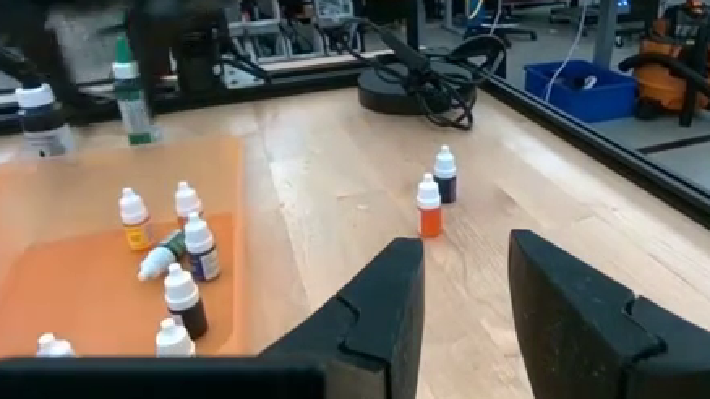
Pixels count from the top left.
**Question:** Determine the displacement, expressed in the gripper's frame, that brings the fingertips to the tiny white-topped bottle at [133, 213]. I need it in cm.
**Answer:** 21.7 cm to the left, 11.3 cm down and 24.5 cm forward

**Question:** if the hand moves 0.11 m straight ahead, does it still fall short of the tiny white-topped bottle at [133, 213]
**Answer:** yes

